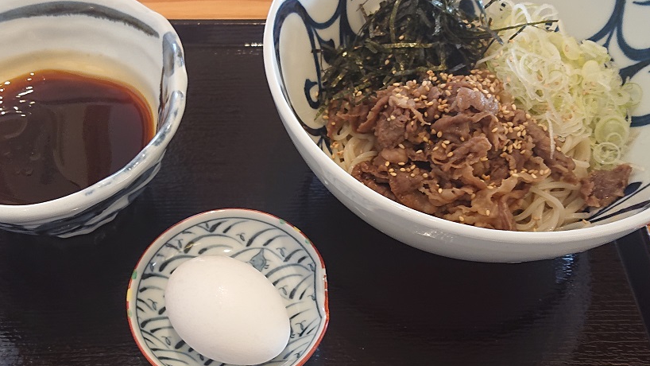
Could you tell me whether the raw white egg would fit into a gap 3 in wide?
yes
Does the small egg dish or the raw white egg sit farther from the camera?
the small egg dish
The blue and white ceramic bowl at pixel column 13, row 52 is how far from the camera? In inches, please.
~12.5 in
